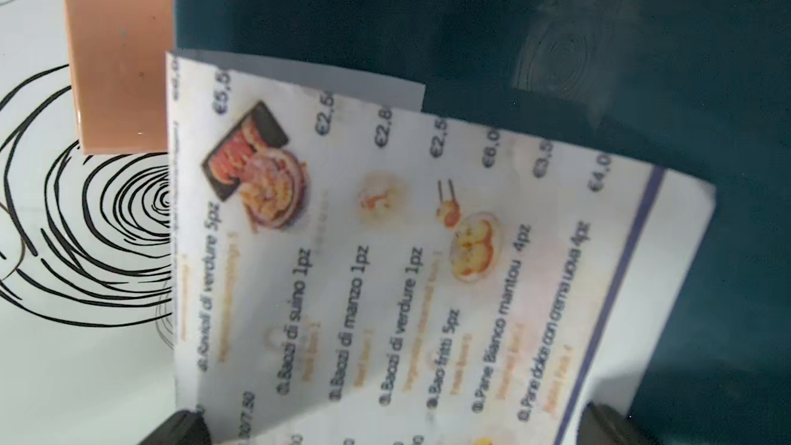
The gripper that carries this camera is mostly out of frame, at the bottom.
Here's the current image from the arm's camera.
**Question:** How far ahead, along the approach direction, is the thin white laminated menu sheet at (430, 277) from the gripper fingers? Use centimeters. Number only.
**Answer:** 0.6

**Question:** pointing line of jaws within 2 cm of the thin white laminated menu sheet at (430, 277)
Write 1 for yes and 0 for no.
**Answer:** 0

